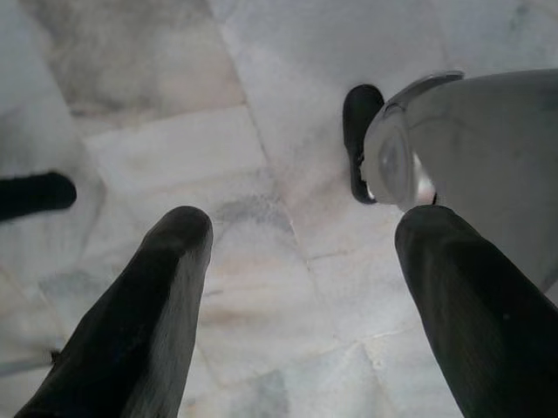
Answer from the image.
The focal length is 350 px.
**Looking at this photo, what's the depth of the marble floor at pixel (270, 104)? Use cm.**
Approx. 56.0 cm

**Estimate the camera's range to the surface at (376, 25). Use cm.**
Approx. 52.0 cm

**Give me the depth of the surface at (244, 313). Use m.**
Approx. 0.657 m

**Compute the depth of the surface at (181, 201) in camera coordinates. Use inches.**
Approx. 24.0 in

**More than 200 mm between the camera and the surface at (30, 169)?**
Yes

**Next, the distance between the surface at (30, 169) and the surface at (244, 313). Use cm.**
Approx. 46.6 cm

